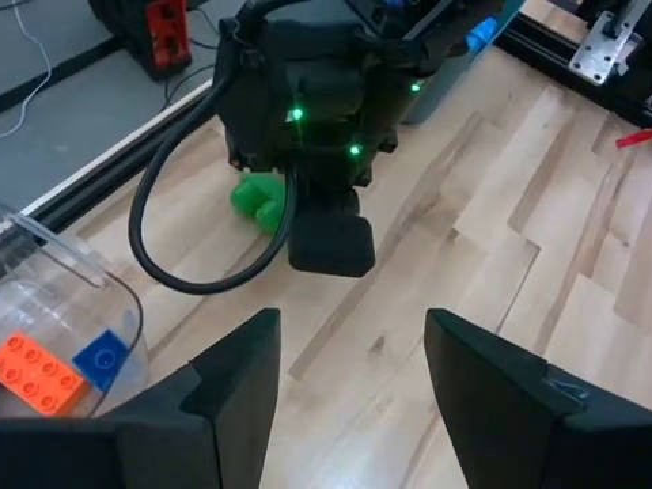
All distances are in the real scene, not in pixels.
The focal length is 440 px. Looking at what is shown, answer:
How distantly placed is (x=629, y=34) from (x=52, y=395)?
30.21 inches

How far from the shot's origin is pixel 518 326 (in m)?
0.416

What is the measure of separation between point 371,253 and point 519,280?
0.676ft

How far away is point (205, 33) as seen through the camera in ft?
5.944

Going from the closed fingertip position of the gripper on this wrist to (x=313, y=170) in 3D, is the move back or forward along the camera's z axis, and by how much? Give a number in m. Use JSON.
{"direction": "forward", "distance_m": 0.211}

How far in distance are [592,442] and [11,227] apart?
42.0 centimetres

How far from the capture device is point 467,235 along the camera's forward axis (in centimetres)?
45.8

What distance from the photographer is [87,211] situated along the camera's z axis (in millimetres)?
391

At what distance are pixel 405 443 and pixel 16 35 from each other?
200.2 cm

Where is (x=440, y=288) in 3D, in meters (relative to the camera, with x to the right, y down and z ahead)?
(0.108, 0.042, 0.420)

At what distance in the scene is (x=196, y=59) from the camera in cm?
172.2

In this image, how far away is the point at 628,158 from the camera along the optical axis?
0.568m

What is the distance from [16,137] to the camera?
140.1cm

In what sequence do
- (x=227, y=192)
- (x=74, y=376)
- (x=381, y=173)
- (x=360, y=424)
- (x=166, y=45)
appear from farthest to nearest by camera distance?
(x=166, y=45)
(x=381, y=173)
(x=227, y=192)
(x=360, y=424)
(x=74, y=376)

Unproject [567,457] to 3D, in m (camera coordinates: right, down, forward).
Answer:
(0.030, 0.027, 0.056)

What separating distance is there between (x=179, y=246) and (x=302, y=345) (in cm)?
14.1

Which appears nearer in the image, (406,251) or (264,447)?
(264,447)

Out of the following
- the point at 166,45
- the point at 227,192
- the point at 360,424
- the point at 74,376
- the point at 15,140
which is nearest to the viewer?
the point at 74,376

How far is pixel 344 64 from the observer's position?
234 mm

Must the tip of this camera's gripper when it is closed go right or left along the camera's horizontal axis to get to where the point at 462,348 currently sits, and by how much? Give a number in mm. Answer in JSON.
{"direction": "right", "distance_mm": 19}

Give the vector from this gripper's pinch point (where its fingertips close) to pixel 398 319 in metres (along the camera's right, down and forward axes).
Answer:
(0.058, 0.048, 0.287)

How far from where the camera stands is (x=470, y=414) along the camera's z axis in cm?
8.1

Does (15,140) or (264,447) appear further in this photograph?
(15,140)

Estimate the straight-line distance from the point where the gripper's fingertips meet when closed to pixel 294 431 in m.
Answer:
0.258

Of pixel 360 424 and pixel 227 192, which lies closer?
pixel 360 424

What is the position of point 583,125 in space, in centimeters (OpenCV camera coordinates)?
(33.7, -15.6, 58.2)

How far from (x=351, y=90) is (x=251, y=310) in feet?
0.691
